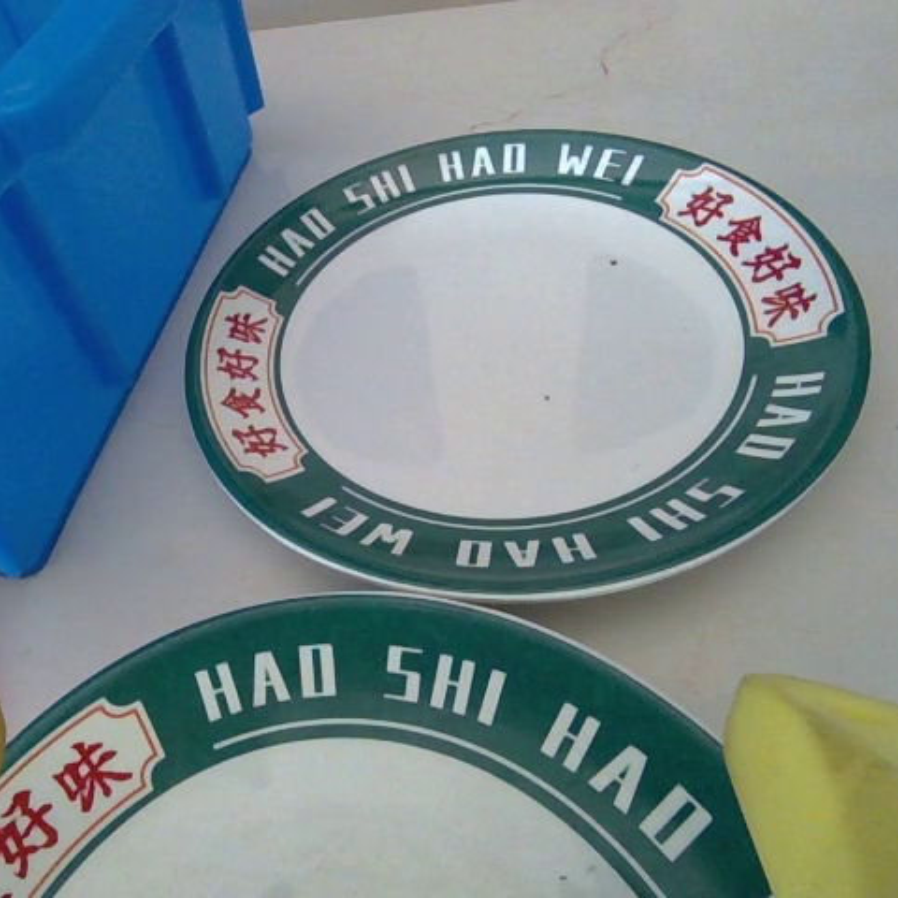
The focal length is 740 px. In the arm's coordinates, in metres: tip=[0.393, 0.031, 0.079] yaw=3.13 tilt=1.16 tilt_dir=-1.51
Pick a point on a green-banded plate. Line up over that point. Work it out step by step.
Green-banded plate: pixel (376, 749)
Where the gripper would land: (416, 828)
Gap right in the picture ~ -0.007 m
Gap up in the picture ~ 0.014 m
Picture right, in the arm's axes = (cos(yaw), sin(yaw)) = (cos(3.13), sin(3.13)) = (-1.000, 0.012)
Picture up, in the arm's axes = (-sin(yaw), cos(yaw)) = (-0.012, -1.000)
Move = gap right * picture right + gap up * picture up = -0.007 * (-1.000, 0.012) + 0.014 * (-0.012, -1.000) = (0.007, -0.014) m
Target = tip + move = (0.393, 0.031) + (0.007, -0.014) = (0.400, 0.017) m
Distance to move = sqrt(0.007**2 + (-0.014)**2) = 0.016 m
Already lined up (within 0.02 m)? 0.016 < 0.02, so yes
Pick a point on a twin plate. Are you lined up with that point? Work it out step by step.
Twin plate: pixel (526, 356)
Where the gripper would land: (416, 828)
Gap right in the picture ~ 0.038 m
Gap up in the picture ~ 0.120 m
Picture right, in the arm's axes = (cos(yaw), sin(yaw)) = (cos(3.13), sin(3.13)) = (-1.000, 0.012)
Picture up, in the arm's axes = (-sin(yaw), cos(yaw)) = (-0.012, -1.000)
Move = gap right * picture right + gap up * picture up = 0.038 * (-1.000, 0.012) + 0.120 * (-0.012, -1.000) = (-0.039, -0.120) m
Target = tip + move = (0.393, 0.031) + (-0.039, -0.120) = (0.354, -0.089) m
Distance to move = sqrt((-0.039)**2 + (-0.120)**2) = 0.126 m
Lined up (within 0.02 m)? 0.126 >= 0.02, so no
